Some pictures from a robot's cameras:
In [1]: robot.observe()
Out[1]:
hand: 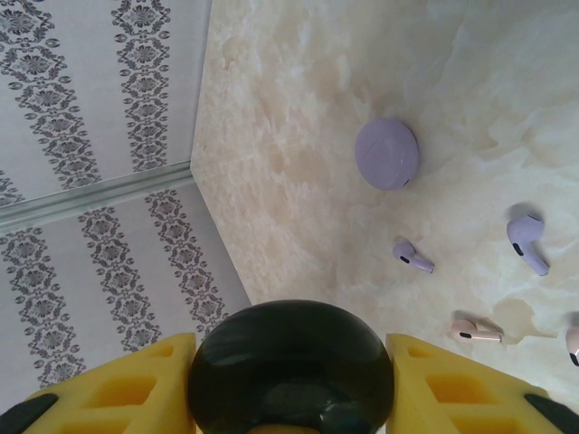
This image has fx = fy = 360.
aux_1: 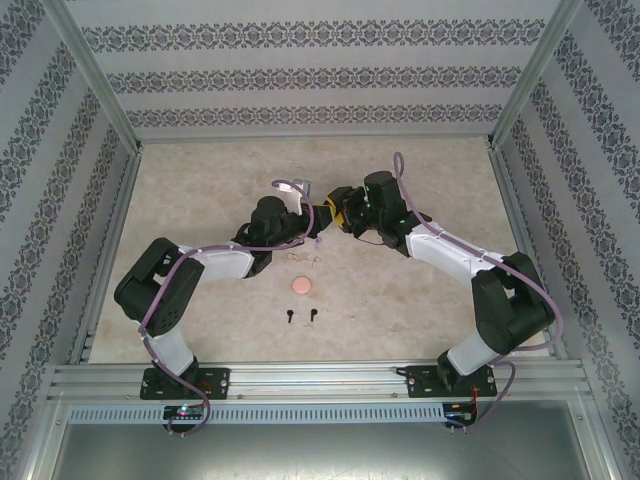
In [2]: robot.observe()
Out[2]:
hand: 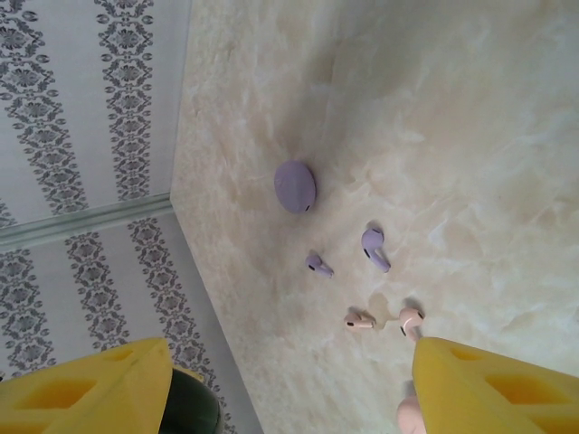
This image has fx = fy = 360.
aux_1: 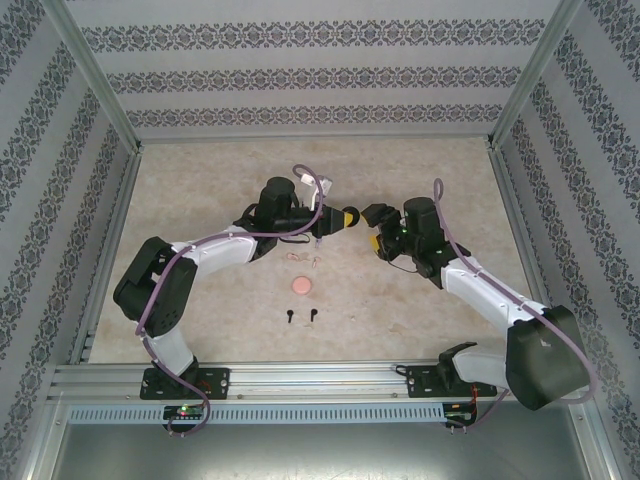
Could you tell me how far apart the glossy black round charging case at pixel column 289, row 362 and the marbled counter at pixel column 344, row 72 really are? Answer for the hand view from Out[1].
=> 9.6 in
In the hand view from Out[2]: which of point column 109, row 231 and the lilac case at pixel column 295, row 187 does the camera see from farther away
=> point column 109, row 231
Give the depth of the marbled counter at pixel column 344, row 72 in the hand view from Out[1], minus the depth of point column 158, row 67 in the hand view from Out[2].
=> -11.1 in
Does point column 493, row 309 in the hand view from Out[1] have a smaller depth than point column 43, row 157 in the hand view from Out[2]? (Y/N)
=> Y
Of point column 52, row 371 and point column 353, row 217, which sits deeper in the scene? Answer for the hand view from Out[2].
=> point column 353, row 217
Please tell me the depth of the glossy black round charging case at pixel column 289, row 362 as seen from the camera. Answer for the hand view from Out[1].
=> 2.8 in
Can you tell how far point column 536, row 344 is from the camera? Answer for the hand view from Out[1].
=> 8.0 in
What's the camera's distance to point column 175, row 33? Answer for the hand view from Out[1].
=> 19.0 in
